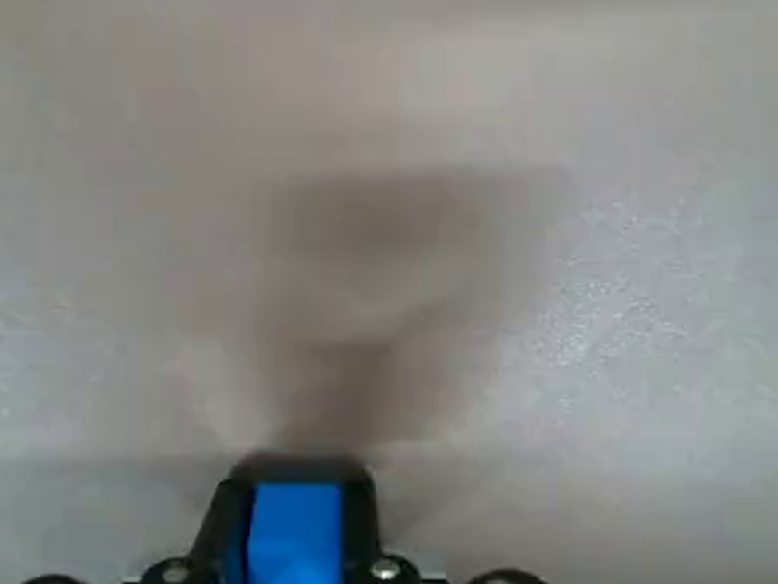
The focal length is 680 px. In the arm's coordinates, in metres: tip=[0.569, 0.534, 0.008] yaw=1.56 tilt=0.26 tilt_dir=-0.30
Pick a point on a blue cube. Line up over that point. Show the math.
Blue cube: pixel (294, 574)
Where the gripper would land: (299, 509)
Gap right in the image ≈ 0.004 m
Gap up in the image ≈ 0.012 m (measured parallel to the ground, though from here the point appears below the landing spot)
Image right, in the arm's axes = (cos(yaw), sin(yaw)) = (cos(1.56), sin(1.56)) = (0.011, 1.000)
Image up, in the arm's axes = (-sin(yaw), cos(yaw)) = (-1.000, 0.011)
Move = gap right × image right + gap up × image up = 0.004 × (0.011, 1.000) + 0.012 × (-1.000, 0.011) = (-0.012, 0.004) m
Goal = tip + move = (0.569, 0.534) + (-0.012, 0.004) = (0.557, 0.538) m
Length of the move = √((-0.012)² + 0.004²) = 0.013 m
Already lined up (within 0.02 m)? 0.013 < 0.02, so yes
